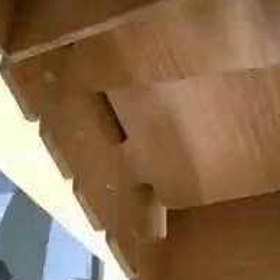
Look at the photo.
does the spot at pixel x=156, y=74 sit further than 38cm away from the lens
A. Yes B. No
B. No
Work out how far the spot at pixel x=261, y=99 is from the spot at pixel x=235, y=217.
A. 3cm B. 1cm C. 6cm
C. 6cm
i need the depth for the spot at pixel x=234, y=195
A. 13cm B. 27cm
B. 27cm
